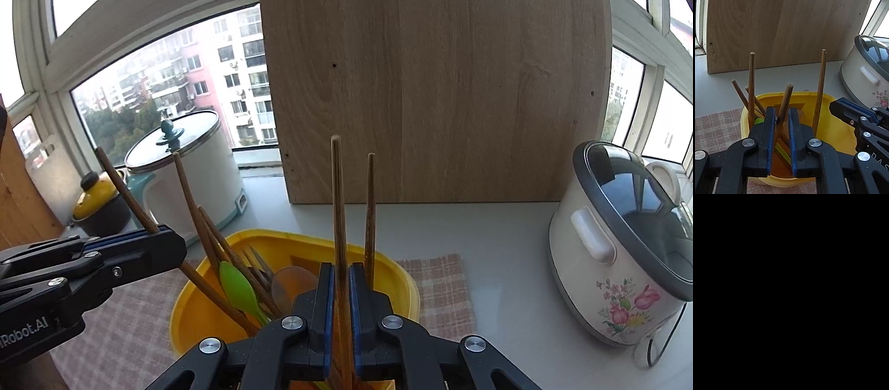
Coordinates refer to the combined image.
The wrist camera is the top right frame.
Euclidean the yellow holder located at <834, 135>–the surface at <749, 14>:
0.297 m.
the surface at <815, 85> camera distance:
0.468 m.
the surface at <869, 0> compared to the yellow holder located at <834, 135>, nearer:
The yellow holder located at <834, 135>.
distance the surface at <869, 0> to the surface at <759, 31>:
0.442 m.
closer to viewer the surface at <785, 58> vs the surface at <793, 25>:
The surface at <793, 25>.
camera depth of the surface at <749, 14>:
0.301 m.
